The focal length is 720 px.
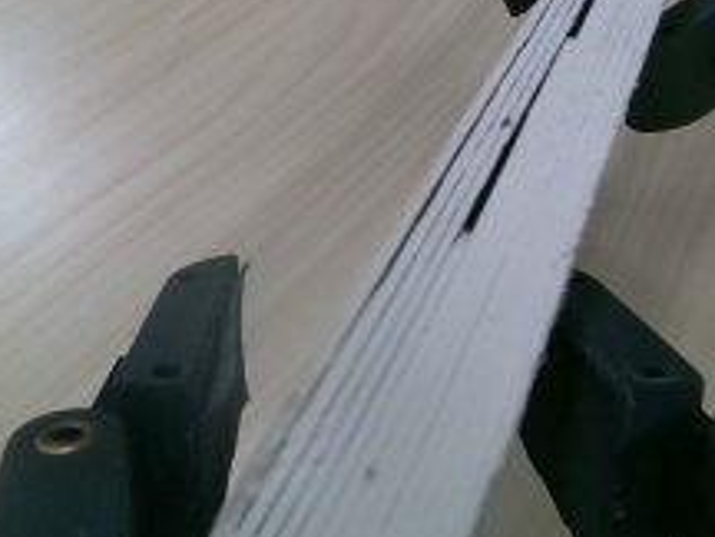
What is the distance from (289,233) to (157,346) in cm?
15.9

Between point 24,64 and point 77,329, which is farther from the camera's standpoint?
point 24,64

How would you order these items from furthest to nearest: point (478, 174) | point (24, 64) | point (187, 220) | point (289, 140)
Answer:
point (24, 64), point (289, 140), point (187, 220), point (478, 174)

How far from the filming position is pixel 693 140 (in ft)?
0.891

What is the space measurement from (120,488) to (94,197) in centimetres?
20.1

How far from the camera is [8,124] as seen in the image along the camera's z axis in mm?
266

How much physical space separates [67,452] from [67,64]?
0.268 m

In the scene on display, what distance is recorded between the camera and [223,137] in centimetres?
26.5

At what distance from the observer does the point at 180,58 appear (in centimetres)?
29.6

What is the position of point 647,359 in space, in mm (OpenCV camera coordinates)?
(30, 9, 76)

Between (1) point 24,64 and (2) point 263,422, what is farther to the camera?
(1) point 24,64

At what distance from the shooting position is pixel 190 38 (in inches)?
12.05

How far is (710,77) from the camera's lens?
14.4cm

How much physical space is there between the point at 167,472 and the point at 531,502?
0.130 metres

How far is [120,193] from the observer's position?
244 mm

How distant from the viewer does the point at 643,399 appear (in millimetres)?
72

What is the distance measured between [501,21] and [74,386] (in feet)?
0.777

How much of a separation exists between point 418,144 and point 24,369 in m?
0.154

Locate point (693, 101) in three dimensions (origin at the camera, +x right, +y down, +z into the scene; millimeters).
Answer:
(66, -33, 147)

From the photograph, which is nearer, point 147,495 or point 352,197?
point 147,495

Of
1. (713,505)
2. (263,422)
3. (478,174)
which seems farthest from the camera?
(263,422)

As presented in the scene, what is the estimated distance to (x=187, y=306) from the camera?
8.7 centimetres

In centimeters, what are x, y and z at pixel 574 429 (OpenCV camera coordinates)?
(2.4, 1.8, 8.2)
